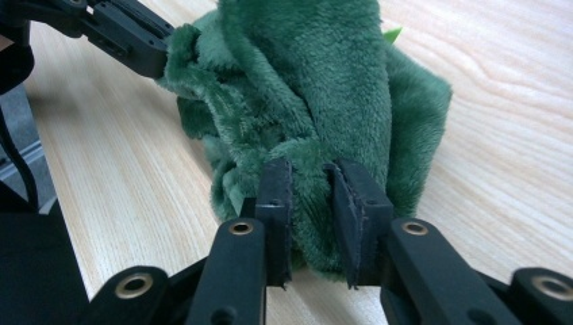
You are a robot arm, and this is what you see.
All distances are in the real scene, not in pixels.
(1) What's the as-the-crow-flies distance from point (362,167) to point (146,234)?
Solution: 12.5 centimetres
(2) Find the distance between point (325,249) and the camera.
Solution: 8.9 centimetres
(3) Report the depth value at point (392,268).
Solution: 6.5 centimetres
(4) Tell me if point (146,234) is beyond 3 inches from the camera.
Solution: yes
